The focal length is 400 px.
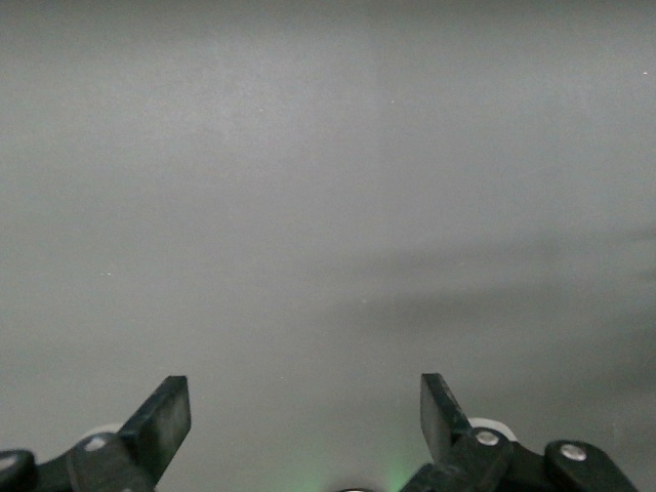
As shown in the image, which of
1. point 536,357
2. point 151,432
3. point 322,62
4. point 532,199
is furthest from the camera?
point 536,357

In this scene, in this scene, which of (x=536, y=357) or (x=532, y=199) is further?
(x=536, y=357)

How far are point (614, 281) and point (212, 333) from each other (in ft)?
2.058

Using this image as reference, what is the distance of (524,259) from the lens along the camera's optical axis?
598 mm

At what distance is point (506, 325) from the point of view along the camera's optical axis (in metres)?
0.620

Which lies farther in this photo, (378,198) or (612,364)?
(612,364)

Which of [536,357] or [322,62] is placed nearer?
[322,62]

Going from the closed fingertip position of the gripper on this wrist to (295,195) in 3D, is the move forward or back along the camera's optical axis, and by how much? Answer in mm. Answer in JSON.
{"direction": "forward", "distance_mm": 413}

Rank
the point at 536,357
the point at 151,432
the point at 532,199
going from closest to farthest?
the point at 151,432
the point at 532,199
the point at 536,357

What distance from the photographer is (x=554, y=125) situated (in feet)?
1.829

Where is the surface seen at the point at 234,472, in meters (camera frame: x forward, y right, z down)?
(0.675, -0.166, 0.379)

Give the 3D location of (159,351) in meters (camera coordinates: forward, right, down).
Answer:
(0.627, -0.273, 0.160)

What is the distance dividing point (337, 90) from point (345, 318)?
333 millimetres

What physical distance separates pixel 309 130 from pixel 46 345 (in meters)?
0.533

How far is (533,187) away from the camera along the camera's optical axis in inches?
22.65

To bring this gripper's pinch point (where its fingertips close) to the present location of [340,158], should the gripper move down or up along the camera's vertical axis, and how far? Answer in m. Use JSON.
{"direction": "up", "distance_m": 0.193}

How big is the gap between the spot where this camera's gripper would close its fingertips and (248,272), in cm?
45.3

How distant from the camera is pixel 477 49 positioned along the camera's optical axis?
53.7 cm

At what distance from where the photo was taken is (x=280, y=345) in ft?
2.055

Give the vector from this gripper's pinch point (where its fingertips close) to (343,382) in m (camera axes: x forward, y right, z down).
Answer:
(0.475, 0.031, 0.151)

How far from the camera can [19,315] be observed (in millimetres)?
614

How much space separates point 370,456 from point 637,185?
592 millimetres

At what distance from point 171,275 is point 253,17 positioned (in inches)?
15.07

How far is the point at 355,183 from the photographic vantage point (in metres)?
0.574

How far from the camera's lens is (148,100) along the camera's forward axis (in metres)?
0.549

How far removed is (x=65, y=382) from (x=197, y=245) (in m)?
0.324

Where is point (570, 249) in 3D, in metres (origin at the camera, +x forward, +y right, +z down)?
(0.595, 0.361, -0.001)
